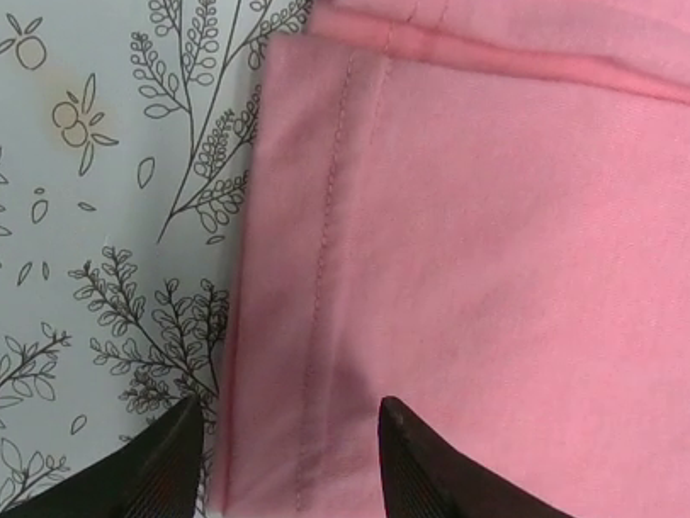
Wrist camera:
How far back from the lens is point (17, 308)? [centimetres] 14 centimetres.
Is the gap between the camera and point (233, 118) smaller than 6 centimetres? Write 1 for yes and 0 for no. 0
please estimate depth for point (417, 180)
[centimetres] 15 centimetres.
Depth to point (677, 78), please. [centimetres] 16 centimetres.
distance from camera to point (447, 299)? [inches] 6 inches.
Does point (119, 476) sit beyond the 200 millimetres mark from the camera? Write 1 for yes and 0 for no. 0
